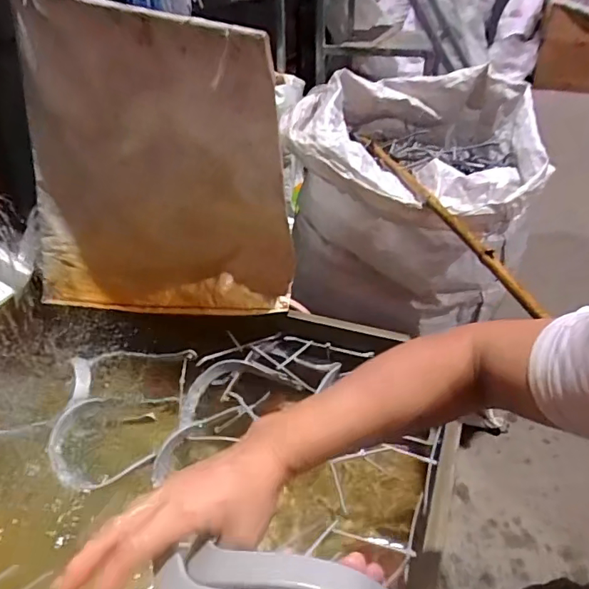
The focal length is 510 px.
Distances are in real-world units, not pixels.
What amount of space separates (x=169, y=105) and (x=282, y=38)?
1182 millimetres

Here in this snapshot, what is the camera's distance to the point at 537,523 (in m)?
0.878

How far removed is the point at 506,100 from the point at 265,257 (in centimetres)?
58.1

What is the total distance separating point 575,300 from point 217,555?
1.502 meters

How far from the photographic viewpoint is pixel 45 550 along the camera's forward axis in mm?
624

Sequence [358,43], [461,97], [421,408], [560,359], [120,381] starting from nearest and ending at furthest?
[560,359] → [421,408] → [120,381] → [461,97] → [358,43]

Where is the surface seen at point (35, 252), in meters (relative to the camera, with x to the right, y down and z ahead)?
(-0.518, -0.083, 1.018)

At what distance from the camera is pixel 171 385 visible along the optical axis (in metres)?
0.852

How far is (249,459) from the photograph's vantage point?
14.36 inches

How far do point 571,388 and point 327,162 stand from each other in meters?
0.615

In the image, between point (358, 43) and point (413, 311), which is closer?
point (413, 311)

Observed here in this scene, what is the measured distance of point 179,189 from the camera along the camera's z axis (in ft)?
3.134

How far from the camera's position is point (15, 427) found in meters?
0.782

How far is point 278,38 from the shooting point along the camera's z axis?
1.799 m

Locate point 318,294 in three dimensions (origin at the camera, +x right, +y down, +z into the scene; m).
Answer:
(0.047, 0.001, 1.013)

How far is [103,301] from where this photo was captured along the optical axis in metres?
1.051

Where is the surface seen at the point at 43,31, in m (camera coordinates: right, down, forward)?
(-0.424, -0.446, 0.862)

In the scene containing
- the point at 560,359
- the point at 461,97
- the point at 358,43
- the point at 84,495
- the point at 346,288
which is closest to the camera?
the point at 560,359

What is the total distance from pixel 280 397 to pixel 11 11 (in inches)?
31.81

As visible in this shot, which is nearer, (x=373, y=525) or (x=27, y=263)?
(x=373, y=525)

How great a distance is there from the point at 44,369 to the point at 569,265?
1.492 metres

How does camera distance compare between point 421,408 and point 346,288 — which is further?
point 346,288

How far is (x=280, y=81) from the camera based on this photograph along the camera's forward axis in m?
1.600
